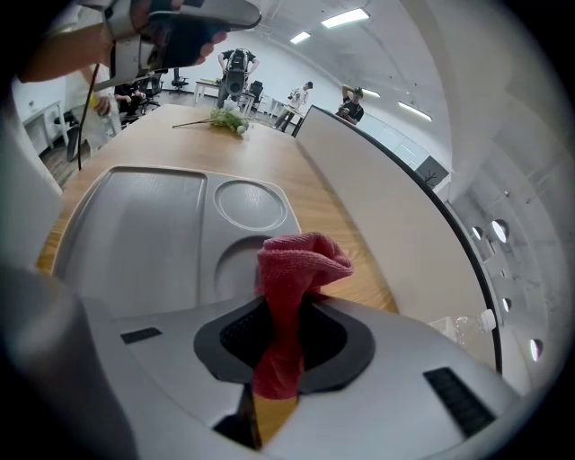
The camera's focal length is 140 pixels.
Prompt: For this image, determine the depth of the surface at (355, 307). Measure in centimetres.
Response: 7.1 cm

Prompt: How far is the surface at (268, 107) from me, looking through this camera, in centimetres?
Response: 393.3 cm

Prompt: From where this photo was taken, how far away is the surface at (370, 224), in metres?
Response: 0.409 m

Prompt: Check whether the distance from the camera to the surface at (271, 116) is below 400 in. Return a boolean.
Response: true

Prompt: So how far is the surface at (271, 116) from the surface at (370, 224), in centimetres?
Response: 541.3 cm

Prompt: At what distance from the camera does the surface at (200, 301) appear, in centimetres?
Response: 8.2 cm

